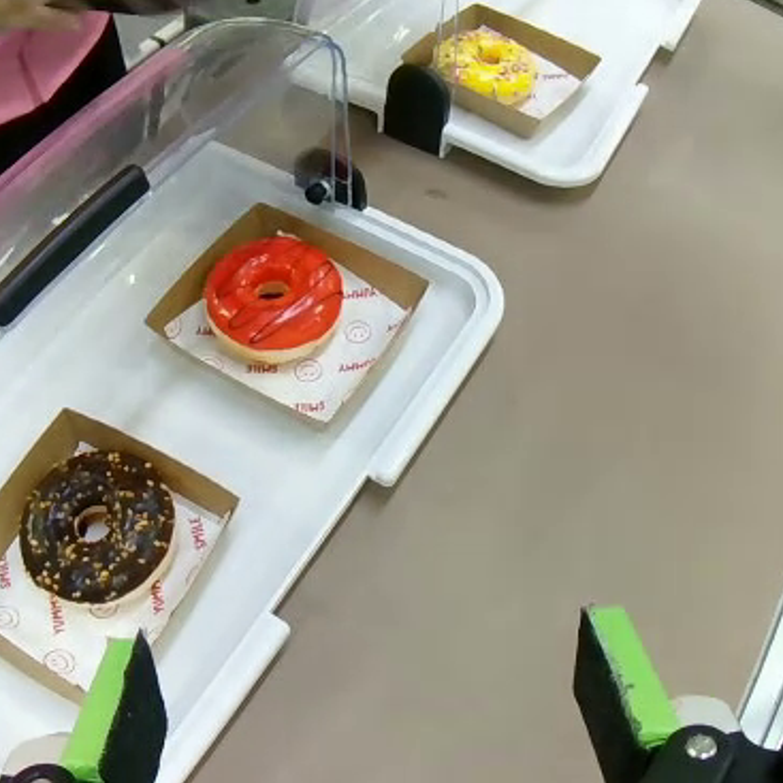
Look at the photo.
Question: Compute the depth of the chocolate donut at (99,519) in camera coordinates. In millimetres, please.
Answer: 419 mm from the camera.

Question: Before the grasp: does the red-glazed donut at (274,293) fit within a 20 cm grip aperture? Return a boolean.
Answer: True

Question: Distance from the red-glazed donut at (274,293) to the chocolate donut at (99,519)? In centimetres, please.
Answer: Around 18.6 cm, point to point.

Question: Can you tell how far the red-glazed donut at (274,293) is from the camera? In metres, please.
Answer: Approximately 0.502 m.

